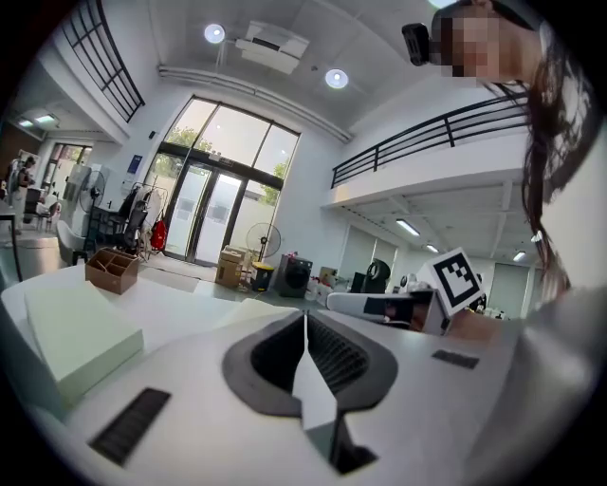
The camera sees point <295, 266> at a depth of 290 cm.
The distance between the lens and point <251, 120> is 322 cm.
The vector from point <251, 120> to point <372, 214> has a length of 453 cm.
The camera depth at point <281, 140> is 362 cm.
The photo places point <361, 166> at a depth of 301 cm.
